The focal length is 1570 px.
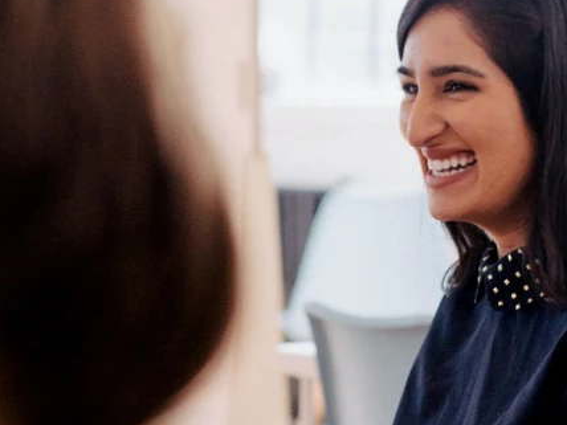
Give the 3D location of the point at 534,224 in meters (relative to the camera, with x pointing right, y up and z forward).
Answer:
(0.26, -0.01, 1.60)

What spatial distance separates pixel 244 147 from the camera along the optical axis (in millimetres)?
3635

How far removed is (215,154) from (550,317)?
1.01 meters

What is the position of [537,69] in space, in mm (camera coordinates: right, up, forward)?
(267, 150, 1645)

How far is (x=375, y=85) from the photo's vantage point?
627 cm

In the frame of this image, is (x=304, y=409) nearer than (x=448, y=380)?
No

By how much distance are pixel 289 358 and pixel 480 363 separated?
4.45ft

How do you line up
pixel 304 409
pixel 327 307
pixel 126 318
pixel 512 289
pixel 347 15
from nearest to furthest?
pixel 126 318 < pixel 512 289 < pixel 327 307 < pixel 304 409 < pixel 347 15

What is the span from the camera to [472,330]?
1747 mm

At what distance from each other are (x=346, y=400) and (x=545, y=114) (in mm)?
1078

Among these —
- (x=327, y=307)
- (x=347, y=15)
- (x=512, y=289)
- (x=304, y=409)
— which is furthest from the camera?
(x=347, y=15)

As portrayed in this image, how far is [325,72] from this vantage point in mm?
6382

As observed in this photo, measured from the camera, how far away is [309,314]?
2.65 m

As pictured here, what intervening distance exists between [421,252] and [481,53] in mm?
2915

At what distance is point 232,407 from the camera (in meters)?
3.54

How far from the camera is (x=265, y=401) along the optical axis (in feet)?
11.5

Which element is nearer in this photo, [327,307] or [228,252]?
[228,252]

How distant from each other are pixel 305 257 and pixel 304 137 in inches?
54.1

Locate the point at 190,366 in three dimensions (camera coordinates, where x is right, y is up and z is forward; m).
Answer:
(-0.04, -0.06, 0.60)

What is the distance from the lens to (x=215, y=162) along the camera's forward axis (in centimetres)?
60

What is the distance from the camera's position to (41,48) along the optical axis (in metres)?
0.57

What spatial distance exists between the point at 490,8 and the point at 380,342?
3.20 ft
